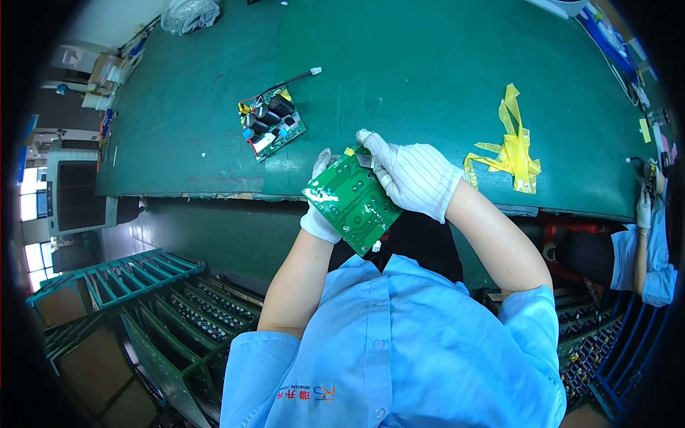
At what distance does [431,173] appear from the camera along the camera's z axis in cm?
24.2

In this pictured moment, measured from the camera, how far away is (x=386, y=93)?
34.9 centimetres

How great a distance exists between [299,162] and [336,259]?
10.50 inches

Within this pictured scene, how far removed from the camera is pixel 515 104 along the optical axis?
28.3 cm

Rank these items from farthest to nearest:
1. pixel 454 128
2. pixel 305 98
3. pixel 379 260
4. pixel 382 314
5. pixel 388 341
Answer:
pixel 379 260
pixel 305 98
pixel 454 128
pixel 382 314
pixel 388 341

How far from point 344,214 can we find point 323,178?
5.3cm

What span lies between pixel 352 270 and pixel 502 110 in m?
0.45

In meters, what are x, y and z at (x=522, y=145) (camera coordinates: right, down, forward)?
(0.312, -0.124, 0.289)

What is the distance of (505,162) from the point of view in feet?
1.02

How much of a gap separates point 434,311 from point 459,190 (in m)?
0.16

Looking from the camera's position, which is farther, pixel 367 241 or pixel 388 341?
pixel 367 241

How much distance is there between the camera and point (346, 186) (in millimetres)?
286

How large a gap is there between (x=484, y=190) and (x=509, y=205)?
6.1 centimetres

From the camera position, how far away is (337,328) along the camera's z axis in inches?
9.77

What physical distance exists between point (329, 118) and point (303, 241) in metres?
0.23

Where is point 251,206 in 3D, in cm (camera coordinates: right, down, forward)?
(-60.3, -4.6, 125.5)

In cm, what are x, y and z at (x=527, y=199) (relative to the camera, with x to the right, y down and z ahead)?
(33.4, -2.7, 31.0)

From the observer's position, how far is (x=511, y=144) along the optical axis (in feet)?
0.97

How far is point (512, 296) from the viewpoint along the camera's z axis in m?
0.23

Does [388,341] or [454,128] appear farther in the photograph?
[454,128]

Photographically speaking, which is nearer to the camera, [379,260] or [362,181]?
[362,181]

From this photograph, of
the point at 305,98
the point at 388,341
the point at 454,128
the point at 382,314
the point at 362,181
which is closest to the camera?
the point at 388,341

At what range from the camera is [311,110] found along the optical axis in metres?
0.38
